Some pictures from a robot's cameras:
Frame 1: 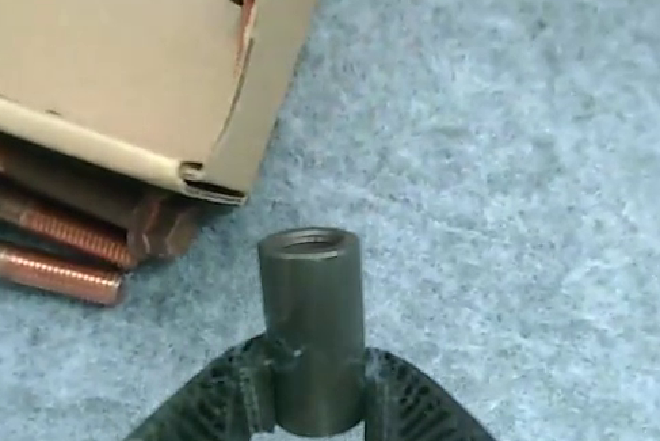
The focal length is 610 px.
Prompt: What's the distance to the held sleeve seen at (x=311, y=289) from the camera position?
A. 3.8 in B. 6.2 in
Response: A

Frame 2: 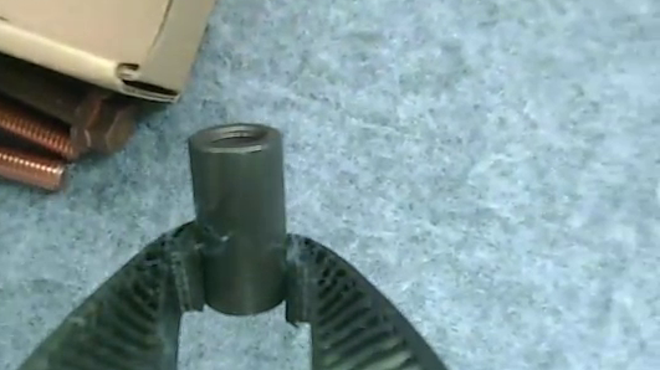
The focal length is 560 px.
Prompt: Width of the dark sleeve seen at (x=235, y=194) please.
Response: 0.6 in

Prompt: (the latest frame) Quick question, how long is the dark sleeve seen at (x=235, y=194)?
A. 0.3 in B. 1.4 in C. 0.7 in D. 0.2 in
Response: B

